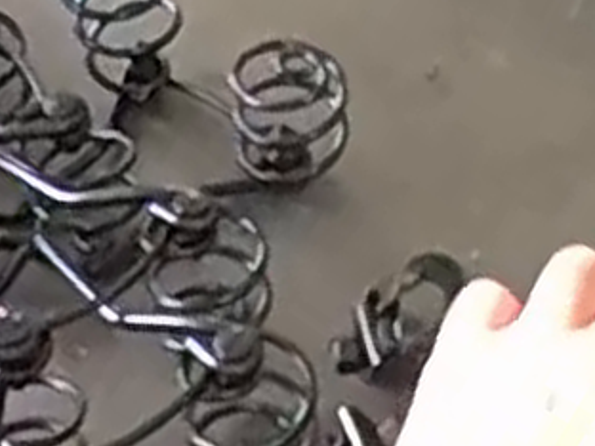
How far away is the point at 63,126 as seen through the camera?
532mm

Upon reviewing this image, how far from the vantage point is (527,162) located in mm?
613

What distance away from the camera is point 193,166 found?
621 millimetres

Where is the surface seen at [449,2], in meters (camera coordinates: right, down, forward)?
(0.070, -0.101, 0.682)

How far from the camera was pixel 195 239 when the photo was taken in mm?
499

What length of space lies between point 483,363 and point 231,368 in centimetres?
10.8

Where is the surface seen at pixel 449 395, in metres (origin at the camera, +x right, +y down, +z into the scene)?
(0.037, 0.043, 0.367)

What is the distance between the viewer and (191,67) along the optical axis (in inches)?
24.87

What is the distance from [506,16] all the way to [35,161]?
235 mm

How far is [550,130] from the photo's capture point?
62.5 cm

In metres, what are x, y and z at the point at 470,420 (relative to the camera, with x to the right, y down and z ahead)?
(0.041, 0.047, 0.357)

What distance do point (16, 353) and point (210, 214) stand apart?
0.085 metres

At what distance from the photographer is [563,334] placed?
36.9cm

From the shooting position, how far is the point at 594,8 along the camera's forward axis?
0.678m

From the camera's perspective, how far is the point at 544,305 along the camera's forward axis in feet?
1.245
